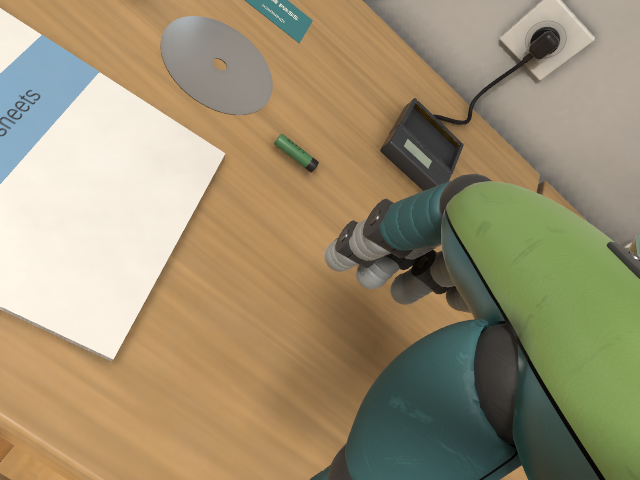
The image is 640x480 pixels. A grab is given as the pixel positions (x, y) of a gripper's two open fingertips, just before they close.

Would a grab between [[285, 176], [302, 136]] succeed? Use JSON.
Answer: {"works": true}

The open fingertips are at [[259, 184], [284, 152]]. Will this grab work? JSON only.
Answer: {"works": false, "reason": "finger_hits_object"}

